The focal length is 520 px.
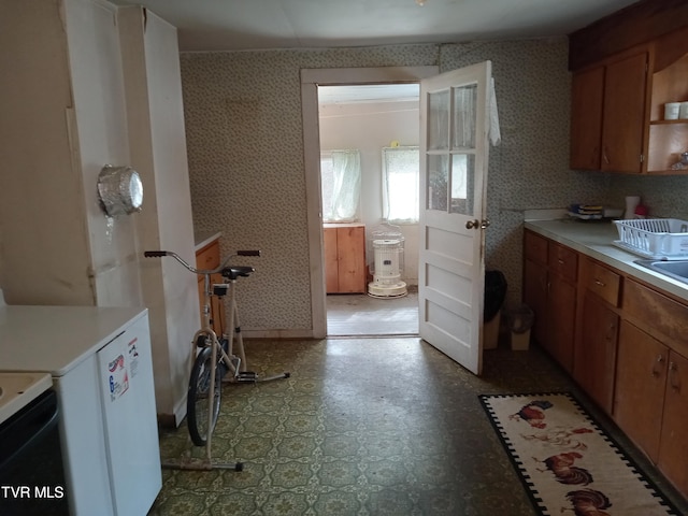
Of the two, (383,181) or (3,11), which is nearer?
(3,11)

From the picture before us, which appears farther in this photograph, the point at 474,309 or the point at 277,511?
the point at 474,309

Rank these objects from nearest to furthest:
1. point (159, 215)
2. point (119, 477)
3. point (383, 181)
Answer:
point (119, 477)
point (159, 215)
point (383, 181)

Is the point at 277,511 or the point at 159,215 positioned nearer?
the point at 277,511

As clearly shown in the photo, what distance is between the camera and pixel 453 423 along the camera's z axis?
2.75 metres

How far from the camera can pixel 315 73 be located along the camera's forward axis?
3.75 metres

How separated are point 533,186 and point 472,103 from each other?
0.96 meters

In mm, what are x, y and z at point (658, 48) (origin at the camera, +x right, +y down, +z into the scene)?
(1615, -1074, 2656)

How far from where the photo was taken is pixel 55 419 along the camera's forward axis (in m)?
1.43

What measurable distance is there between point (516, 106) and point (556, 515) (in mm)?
2717

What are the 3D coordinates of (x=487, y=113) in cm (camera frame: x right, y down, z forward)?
(83, -84, 299)

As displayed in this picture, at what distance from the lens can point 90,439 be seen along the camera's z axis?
1.61 metres

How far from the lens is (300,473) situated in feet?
7.70

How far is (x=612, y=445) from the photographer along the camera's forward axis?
97.7 inches

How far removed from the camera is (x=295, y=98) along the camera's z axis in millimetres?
3799

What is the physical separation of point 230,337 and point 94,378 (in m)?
1.22

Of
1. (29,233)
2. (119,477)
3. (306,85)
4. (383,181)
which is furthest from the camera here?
(383,181)

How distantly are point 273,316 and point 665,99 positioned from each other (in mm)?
2947

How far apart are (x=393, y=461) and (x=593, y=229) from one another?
2.02 meters

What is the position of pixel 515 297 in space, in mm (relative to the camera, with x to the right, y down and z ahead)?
(1312, 300, 3959)

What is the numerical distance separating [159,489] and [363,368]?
1.65 m

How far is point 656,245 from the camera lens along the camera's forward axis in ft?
7.98

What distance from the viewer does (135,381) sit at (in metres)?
1.92
